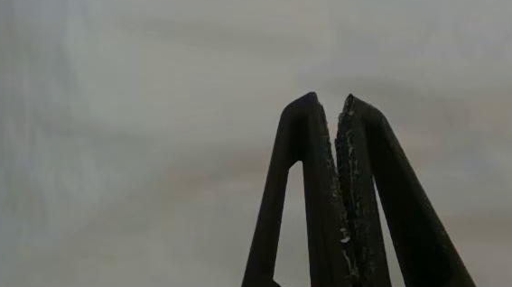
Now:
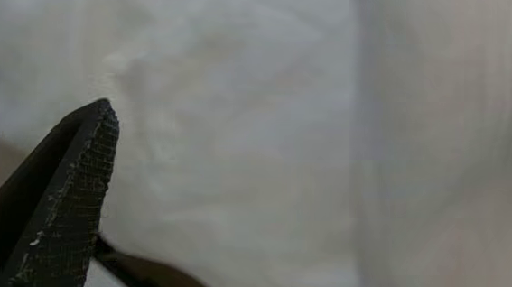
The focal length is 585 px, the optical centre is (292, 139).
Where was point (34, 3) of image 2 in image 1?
out of view
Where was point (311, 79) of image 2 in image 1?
out of view
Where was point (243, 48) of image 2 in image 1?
out of view
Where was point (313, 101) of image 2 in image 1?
out of view
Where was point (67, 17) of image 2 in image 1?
out of view
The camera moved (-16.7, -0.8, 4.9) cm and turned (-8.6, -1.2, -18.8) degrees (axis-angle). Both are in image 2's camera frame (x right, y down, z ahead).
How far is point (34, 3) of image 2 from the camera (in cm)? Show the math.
Match in image 1: out of view, so can't triangulate
Estimated depth ~ 28.9 cm
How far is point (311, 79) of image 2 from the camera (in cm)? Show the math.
Match in image 1: out of view, so can't triangulate
Estimated depth ~ 24.1 cm
